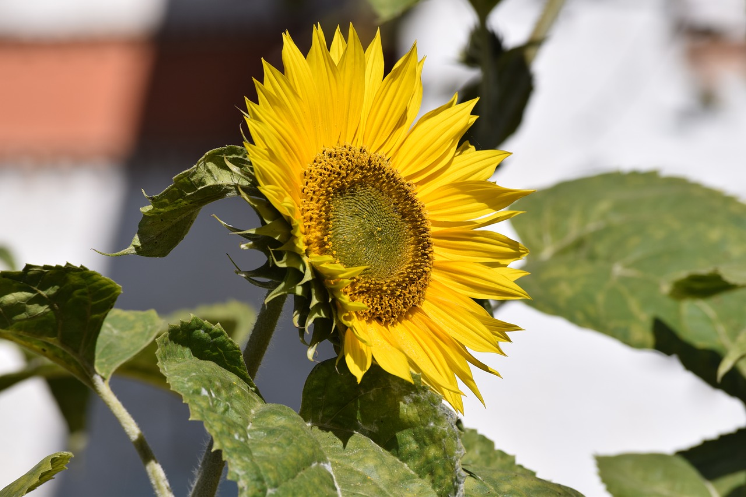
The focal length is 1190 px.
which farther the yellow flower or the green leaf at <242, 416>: the yellow flower
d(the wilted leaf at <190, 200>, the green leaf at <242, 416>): 9 cm
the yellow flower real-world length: 19 cm
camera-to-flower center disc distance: 57 cm
